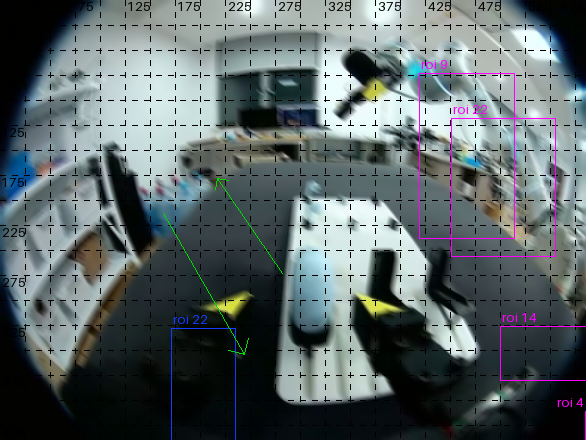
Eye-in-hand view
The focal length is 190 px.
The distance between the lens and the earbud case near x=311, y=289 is 3.9 in.
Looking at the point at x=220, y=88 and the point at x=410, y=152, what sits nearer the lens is the point at x=410, y=152.
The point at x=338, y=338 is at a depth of 4.6 in.
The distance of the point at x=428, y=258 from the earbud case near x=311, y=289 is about 7.3 in.
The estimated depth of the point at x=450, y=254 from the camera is 8.1 in.
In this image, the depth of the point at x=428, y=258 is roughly 8.0 in.
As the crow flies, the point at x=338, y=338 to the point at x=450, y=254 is 8.0 in.
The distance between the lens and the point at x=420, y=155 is 66.9 in.
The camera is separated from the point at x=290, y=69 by 88.4 in.
